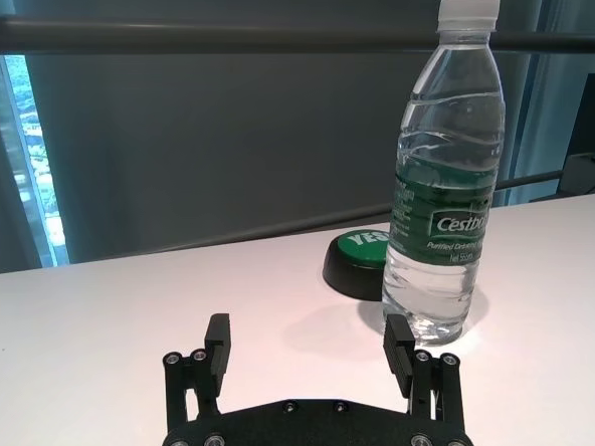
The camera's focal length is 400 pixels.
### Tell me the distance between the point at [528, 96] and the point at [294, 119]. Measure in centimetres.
76.9 cm

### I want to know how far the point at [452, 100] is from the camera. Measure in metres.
0.225 m

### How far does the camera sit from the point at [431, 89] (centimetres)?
23.0 cm

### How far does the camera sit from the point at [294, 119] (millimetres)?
865 mm

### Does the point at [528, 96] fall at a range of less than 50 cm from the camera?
no

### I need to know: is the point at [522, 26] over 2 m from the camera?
no

